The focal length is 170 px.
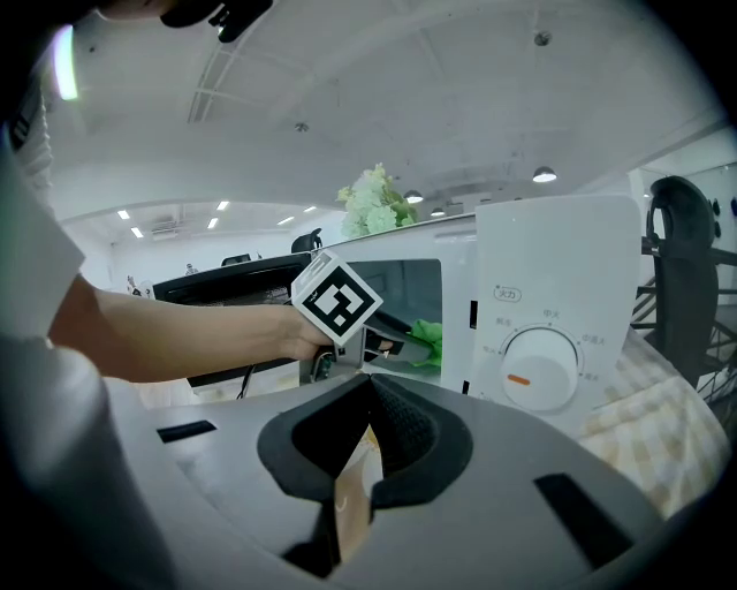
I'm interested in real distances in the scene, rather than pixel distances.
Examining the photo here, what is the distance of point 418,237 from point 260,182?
3.560 metres

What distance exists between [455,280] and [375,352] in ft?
0.407

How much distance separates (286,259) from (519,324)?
38.4cm

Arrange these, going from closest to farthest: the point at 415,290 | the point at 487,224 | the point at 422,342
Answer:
the point at 487,224
the point at 422,342
the point at 415,290

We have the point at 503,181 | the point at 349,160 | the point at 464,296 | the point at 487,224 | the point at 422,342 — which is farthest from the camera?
the point at 503,181

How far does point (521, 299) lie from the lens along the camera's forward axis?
71 mm

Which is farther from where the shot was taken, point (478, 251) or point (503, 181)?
point (503, 181)

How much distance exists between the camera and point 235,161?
77.55 inches

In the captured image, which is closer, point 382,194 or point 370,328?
point 370,328

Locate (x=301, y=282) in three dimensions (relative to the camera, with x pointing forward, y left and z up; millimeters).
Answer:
(184, 77, 7)

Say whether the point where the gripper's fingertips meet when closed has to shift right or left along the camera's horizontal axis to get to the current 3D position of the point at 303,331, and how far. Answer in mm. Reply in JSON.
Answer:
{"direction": "left", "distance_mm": 70}

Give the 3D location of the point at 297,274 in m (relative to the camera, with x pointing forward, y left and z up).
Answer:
(0.370, 0.164, 0.031)

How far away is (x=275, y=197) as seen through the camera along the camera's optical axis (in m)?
2.846

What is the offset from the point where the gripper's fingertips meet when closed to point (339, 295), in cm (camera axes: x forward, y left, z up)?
(6.1, 2.4, 4.6)

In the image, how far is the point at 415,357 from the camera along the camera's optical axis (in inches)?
8.90

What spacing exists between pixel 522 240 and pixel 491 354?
6.7 cm

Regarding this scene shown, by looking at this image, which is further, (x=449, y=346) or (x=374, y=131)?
(x=374, y=131)

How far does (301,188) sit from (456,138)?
3.485 m

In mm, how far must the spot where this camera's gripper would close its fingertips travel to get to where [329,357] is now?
109

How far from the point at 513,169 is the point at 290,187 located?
5.625 meters

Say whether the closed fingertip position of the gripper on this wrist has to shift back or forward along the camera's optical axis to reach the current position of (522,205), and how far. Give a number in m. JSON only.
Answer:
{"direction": "back", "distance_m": 0.045}

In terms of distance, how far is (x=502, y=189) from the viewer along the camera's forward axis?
4.449 meters

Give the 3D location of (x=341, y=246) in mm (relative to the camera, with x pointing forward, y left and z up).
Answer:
(272, 48, 69)

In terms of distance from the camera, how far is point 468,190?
4995 mm

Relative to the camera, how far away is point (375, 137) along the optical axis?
2.906 meters

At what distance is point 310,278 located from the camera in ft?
0.563

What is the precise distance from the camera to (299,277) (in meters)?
0.205
